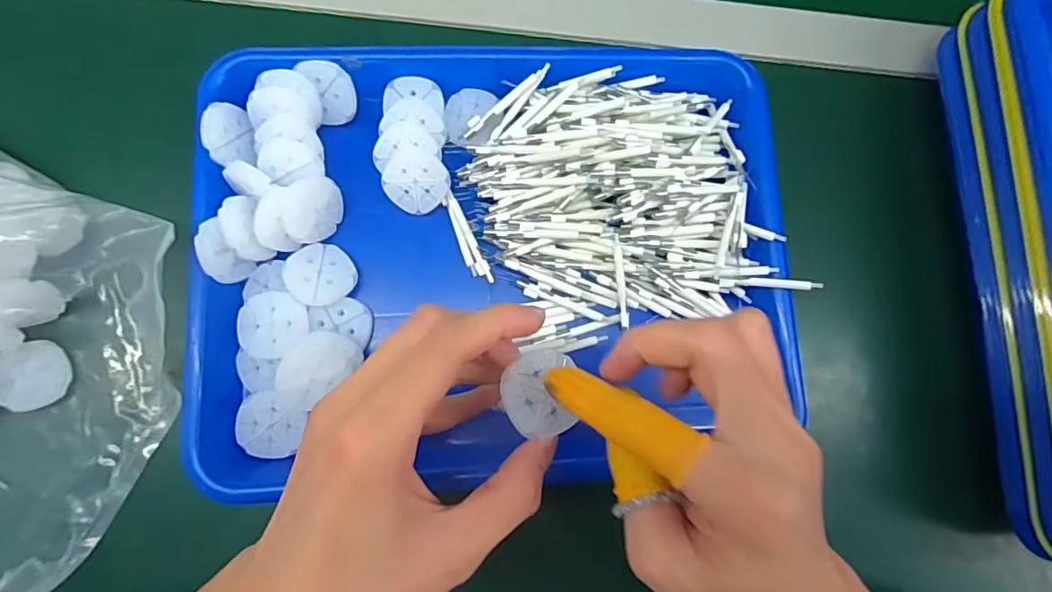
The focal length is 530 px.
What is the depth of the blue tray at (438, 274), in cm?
29.8
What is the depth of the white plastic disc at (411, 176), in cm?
30.3
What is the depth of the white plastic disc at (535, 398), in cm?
22.3
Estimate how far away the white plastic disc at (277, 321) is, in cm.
28.5
